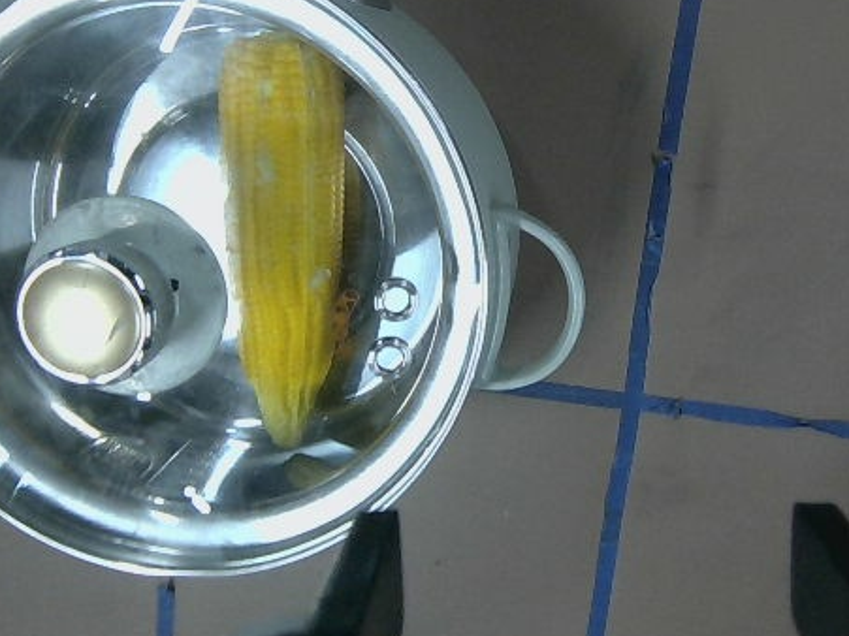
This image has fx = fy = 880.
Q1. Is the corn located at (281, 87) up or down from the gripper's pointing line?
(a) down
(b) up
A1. b

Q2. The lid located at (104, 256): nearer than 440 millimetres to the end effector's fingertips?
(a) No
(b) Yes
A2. b

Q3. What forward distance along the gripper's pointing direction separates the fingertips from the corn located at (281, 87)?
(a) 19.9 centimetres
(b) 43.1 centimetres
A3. a

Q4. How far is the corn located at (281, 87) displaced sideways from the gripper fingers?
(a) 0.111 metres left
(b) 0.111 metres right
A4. a

